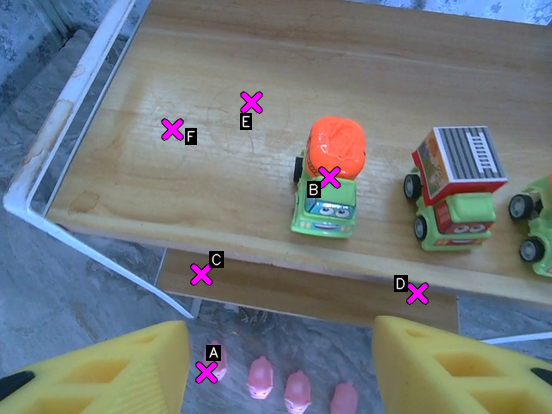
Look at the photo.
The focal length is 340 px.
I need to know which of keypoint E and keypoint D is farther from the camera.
Keypoint D
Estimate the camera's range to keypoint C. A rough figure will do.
0.33 m
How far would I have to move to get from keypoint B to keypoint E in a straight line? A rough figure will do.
0.08 m
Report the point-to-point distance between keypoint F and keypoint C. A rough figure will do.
0.18 m
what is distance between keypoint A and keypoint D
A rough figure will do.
0.27 m
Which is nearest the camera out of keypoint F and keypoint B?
Keypoint B
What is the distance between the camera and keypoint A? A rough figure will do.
0.42 m
